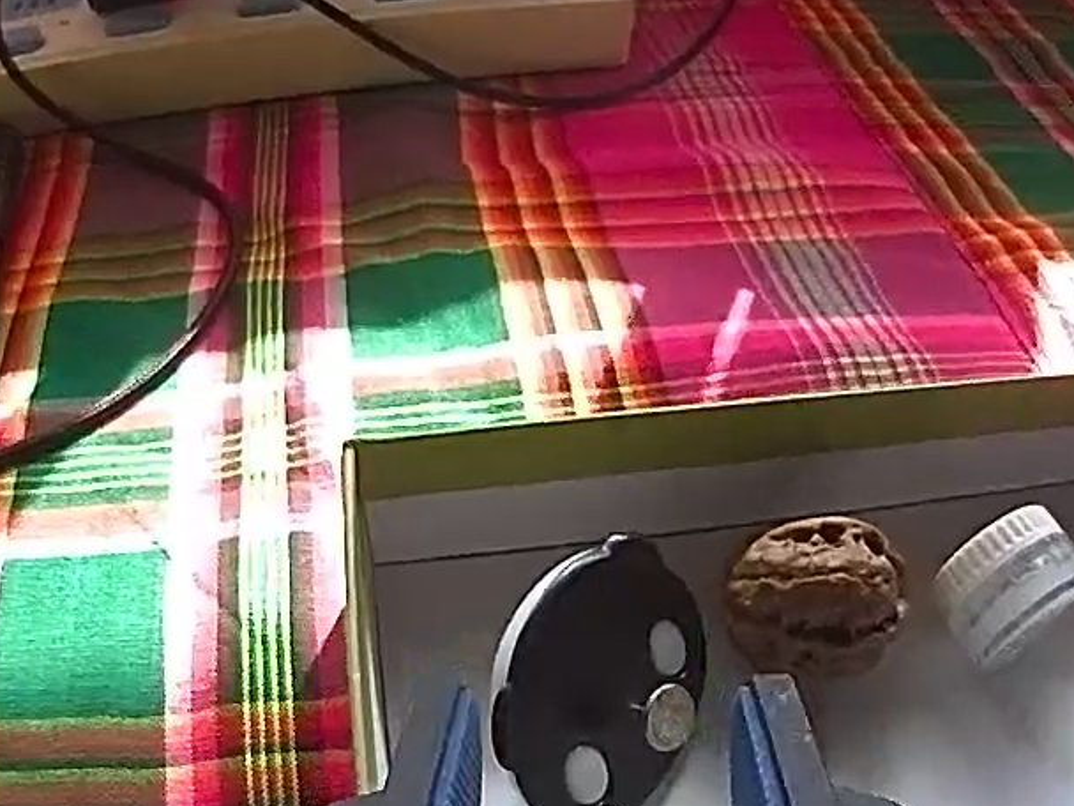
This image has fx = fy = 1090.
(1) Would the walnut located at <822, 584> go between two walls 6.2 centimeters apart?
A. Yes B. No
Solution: A
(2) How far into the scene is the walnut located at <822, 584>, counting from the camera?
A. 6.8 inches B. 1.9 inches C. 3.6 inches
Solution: A
